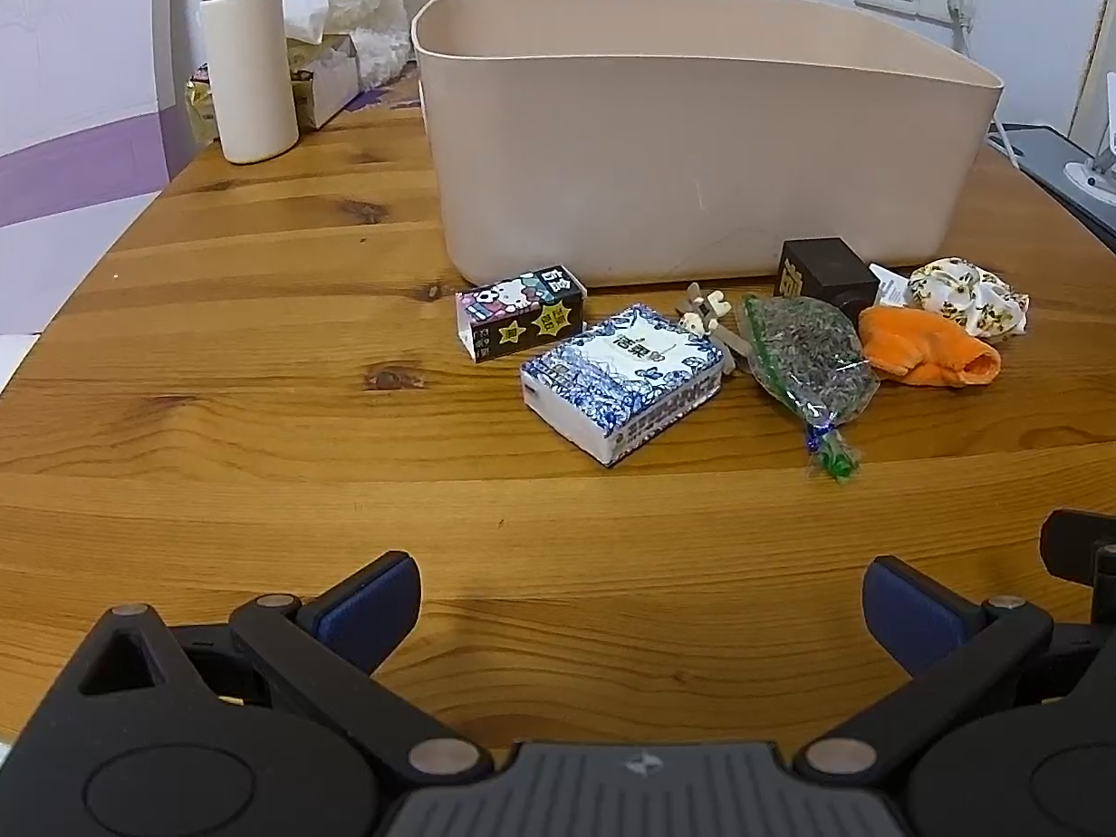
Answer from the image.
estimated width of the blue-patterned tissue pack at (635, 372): 6.4 centimetres.
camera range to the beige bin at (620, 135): 25.2 centimetres.
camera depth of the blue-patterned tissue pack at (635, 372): 24.1 centimetres.
